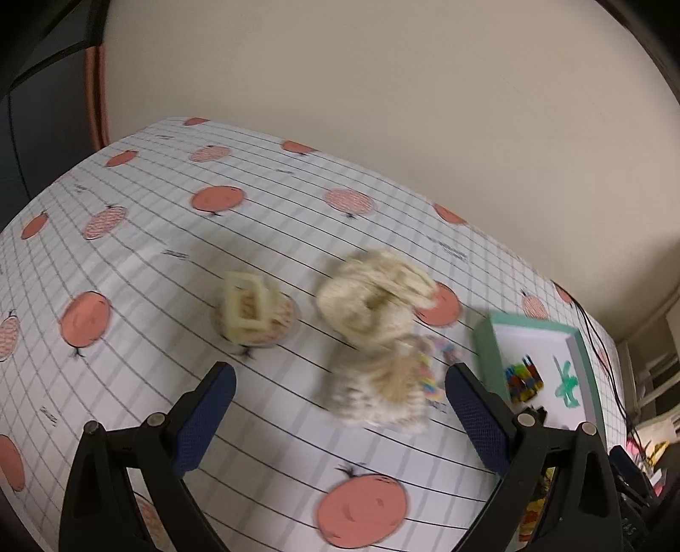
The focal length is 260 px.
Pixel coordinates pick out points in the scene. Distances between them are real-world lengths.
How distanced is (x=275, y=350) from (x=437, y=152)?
365 millimetres

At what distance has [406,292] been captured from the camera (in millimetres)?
200

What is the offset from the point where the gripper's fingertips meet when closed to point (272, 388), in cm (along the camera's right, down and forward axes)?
(-4.5, 3.2, 3.5)

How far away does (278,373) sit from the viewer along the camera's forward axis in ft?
0.568

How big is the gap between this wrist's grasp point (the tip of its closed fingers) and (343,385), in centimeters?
3.8

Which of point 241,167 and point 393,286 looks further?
point 241,167

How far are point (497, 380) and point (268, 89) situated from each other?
1.754ft

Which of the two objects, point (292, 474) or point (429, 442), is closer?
point (292, 474)

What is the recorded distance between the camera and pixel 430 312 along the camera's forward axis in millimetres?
247

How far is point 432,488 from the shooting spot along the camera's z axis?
144 millimetres

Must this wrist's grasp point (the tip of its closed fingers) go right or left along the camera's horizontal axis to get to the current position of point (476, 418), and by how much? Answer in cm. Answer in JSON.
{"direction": "right", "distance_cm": 5.0}

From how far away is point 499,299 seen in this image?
11.66 inches

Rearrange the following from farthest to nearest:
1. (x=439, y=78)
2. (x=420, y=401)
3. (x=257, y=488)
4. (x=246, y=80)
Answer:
(x=246, y=80) > (x=439, y=78) > (x=420, y=401) > (x=257, y=488)

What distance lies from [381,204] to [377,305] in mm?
193

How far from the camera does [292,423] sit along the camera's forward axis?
154 millimetres

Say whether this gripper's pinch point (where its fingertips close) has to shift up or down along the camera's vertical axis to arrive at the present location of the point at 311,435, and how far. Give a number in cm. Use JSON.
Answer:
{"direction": "down", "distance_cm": 6.2}

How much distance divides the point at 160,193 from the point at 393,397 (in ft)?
1.063

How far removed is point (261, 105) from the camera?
370 mm

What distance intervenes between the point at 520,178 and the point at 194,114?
650 millimetres

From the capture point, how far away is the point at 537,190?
31.2cm

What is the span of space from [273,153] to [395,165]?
0.643 ft

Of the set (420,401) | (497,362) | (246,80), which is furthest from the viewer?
(246,80)

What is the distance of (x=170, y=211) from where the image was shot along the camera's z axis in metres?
0.233

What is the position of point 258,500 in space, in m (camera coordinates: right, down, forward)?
(-0.049, 0.130, 0.116)

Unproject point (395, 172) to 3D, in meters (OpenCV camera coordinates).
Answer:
(0.094, -0.195, 0.388)

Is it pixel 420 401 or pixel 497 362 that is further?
pixel 497 362

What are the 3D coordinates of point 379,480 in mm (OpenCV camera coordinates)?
(29, 130, 143)
